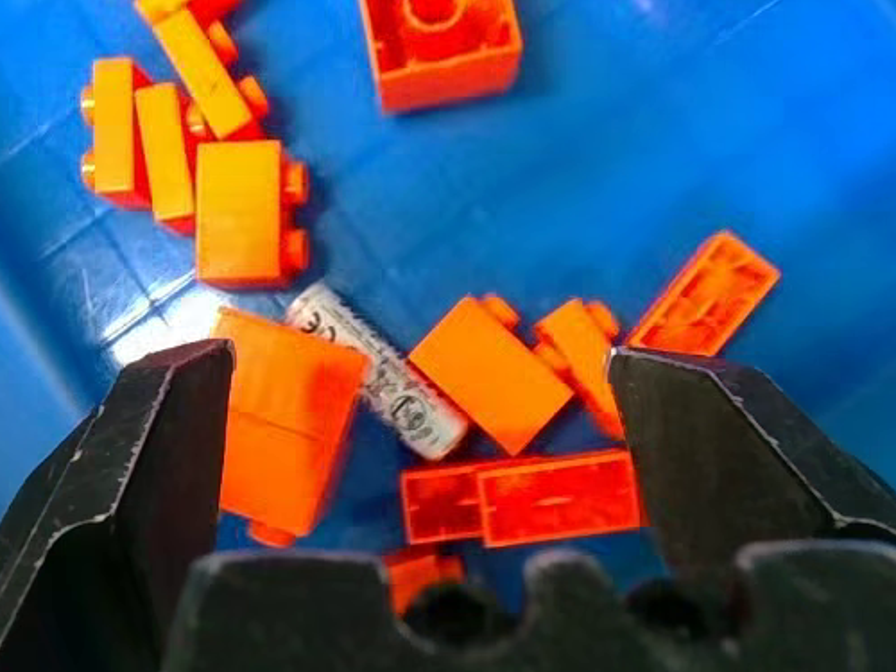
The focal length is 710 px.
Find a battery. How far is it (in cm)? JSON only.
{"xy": [430, 427], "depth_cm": 14.1}
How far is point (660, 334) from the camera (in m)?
0.144
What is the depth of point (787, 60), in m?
0.156
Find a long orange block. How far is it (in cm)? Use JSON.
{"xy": [251, 189], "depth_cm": 14.6}
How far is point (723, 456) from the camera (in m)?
0.077
